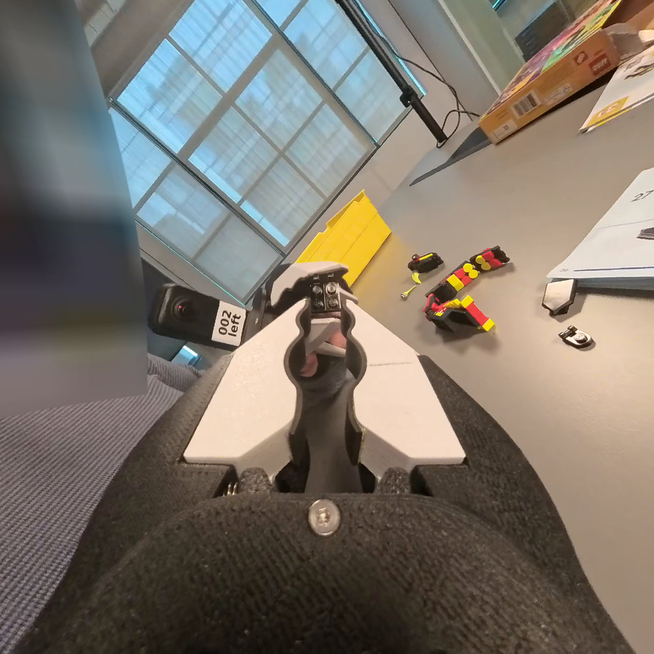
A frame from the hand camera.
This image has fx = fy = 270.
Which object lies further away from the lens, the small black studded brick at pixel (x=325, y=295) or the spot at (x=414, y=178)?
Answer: The spot at (x=414, y=178) is further away.
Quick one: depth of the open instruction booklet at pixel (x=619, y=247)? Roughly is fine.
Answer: It's about 158mm away.
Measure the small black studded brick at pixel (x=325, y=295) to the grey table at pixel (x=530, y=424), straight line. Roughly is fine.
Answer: Straight line: 126mm.
